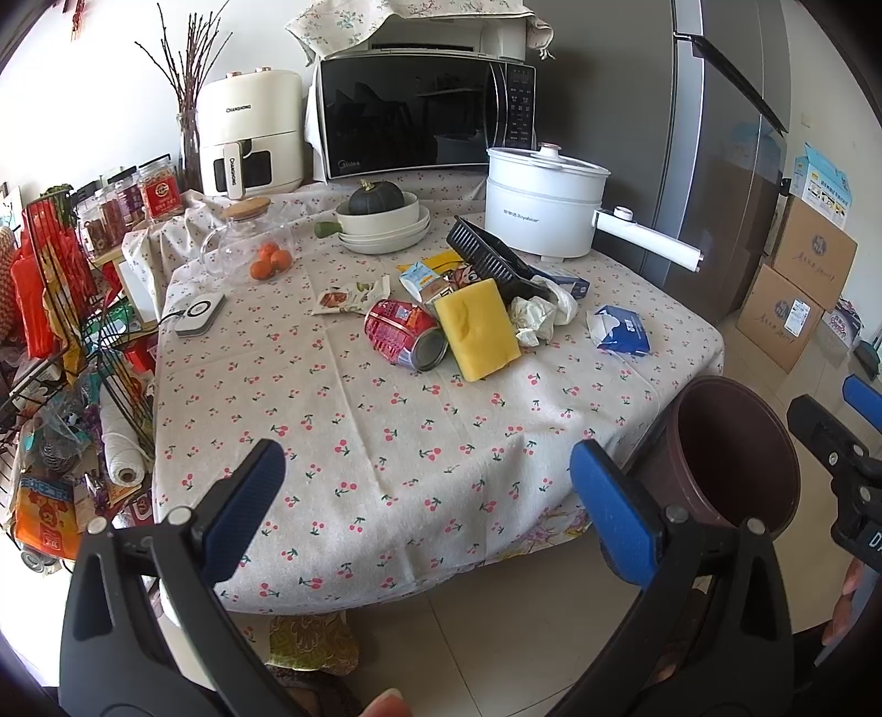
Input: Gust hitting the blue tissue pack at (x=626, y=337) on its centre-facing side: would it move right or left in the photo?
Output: right
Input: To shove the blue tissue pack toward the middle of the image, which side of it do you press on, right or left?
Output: right
